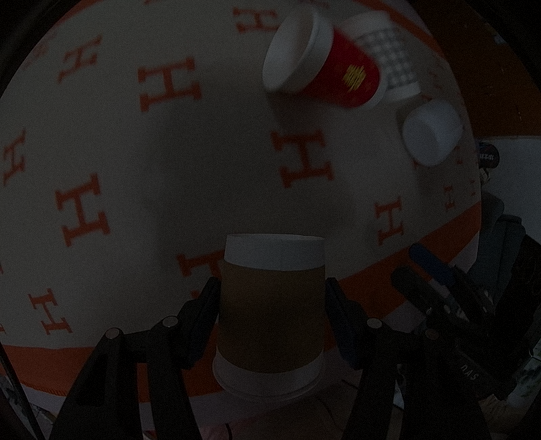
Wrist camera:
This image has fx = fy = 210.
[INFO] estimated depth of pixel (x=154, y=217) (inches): 5
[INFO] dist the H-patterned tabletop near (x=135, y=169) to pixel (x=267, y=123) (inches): 4
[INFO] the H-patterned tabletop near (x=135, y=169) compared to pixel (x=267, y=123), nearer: H-patterned tabletop near (x=135, y=169)
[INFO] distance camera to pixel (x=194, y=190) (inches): 5
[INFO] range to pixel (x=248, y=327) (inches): 3
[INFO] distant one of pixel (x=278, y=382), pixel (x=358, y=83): pixel (x=358, y=83)
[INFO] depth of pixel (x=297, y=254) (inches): 3
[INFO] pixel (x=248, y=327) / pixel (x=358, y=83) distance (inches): 6
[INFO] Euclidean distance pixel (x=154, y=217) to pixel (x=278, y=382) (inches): 5
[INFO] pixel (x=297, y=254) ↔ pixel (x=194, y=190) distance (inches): 3
